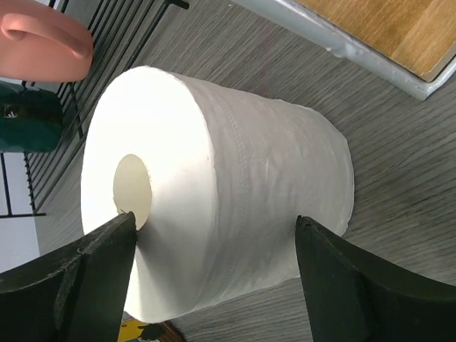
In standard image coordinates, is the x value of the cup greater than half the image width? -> no
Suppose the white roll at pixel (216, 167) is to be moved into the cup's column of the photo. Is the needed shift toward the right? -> no
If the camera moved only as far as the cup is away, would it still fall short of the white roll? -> no
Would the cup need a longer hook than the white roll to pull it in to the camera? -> yes
